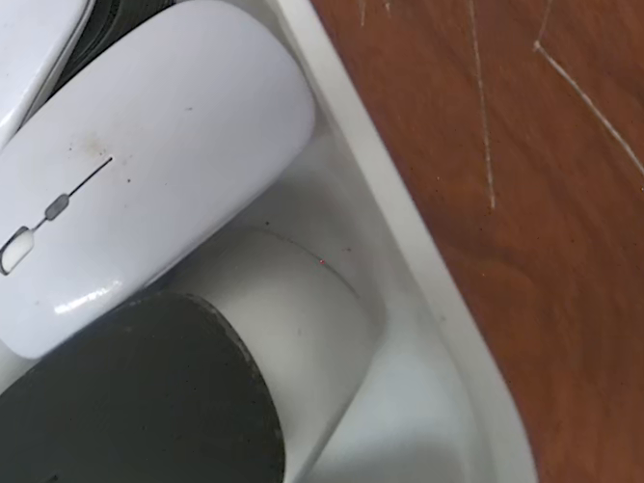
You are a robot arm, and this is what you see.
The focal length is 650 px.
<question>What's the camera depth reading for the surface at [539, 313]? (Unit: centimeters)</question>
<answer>19.7 centimeters.</answer>
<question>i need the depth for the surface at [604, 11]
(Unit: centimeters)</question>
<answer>20.7 centimeters.</answer>
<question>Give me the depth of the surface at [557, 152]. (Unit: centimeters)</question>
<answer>20.2 centimeters.</answer>
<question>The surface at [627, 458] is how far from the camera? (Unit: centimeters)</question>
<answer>19.0 centimeters.</answer>
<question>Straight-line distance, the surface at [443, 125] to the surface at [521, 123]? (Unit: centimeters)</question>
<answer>1.8 centimeters.</answer>
